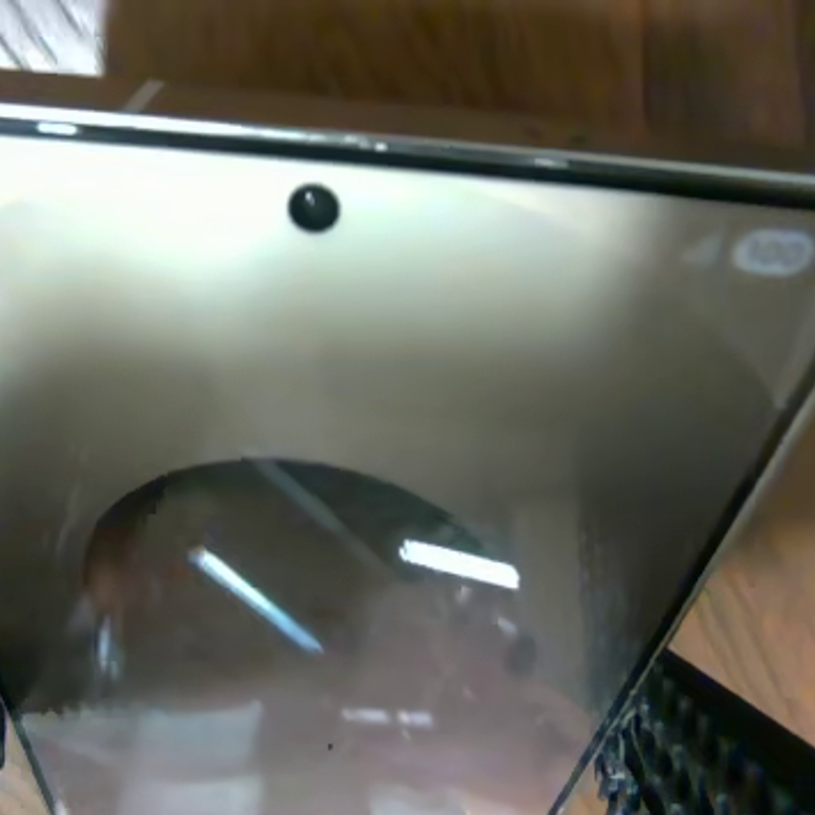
what move, relative to the hand itself, reaches the phone
(in inches)
Answer: right by 0.1 inches, up by 1.7 inches, back by 0.3 inches
